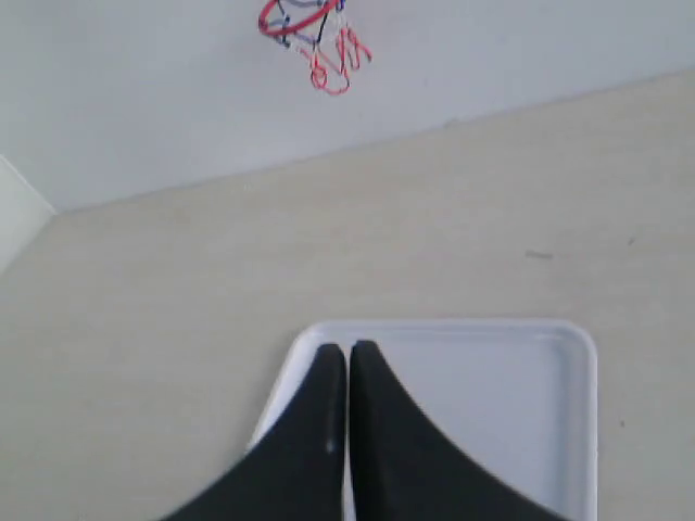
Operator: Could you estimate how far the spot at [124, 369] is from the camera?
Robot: 61.2 centimetres
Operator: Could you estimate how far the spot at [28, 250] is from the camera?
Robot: 101.4 centimetres
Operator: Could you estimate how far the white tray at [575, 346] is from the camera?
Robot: 39.7 centimetres
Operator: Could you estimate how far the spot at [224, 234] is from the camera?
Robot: 74.4 centimetres
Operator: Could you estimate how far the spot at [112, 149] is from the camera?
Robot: 88.1 centimetres
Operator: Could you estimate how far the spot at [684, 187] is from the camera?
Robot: 46.5 centimetres
